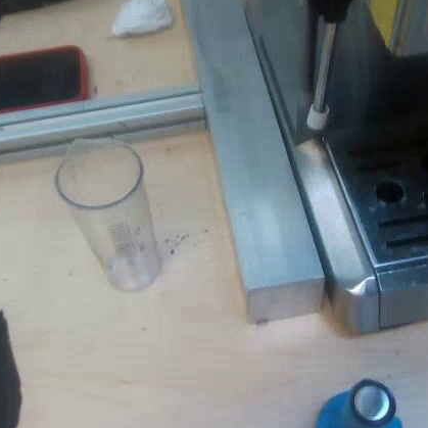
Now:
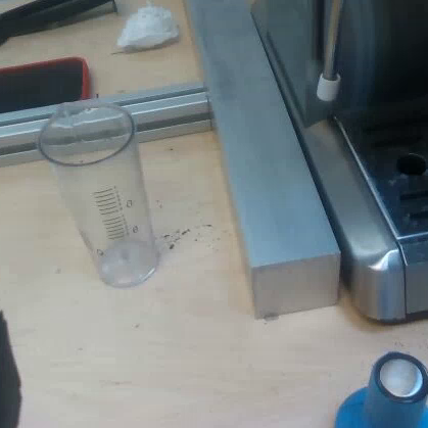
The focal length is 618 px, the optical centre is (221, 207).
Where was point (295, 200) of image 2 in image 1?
[286, 223]
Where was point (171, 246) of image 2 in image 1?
[171, 251]
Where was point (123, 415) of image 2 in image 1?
[134, 412]
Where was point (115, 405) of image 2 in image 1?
[127, 403]
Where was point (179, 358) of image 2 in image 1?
[181, 360]
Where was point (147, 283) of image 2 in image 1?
[151, 288]
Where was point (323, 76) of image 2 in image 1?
[313, 107]
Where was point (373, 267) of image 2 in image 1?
[352, 290]
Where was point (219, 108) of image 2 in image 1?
[215, 121]
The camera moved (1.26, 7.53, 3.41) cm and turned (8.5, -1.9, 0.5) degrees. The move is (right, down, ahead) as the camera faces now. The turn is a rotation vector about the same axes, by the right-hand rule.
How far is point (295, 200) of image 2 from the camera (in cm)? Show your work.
Same point in image 1: (286, 223)
Lens distortion: small
With the camera's turn undone = (286, 223) rotated by (-8.5, 1.9, -0.5) degrees = (309, 315)
Parallax in y = 315 − 200 = 115 px
Pixels from centre = 315 − 207 = 108 px
Depth = (focal length × move down − pixels from centre × move ahead) ÷ parallax = (618 × 7.53 − 108 × 3.41) ÷ 115 = (4653.54 − 368.28) ÷ 115 = 4285.26 ÷ 115 = 37.3 cm
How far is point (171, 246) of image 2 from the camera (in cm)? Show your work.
Same point in image 1: (171, 251)
Lens distortion: small
With the camera's turn undone = (171, 251) rotated by (-8.5, 1.9, -0.5) degrees = (192, 345)
Parallax in y = 345 − 246 = 99 px
Pixels from centre = 345 − 207 = 138 px
Depth = (focal length × move down − pixels from centre × move ahead) ÷ parallax = (618 × 7.53 − 138 × 3.41) ÷ 99 = (4653.54 − 470.58) ÷ 99 = 4182.96 ÷ 99 = 42.3 cm
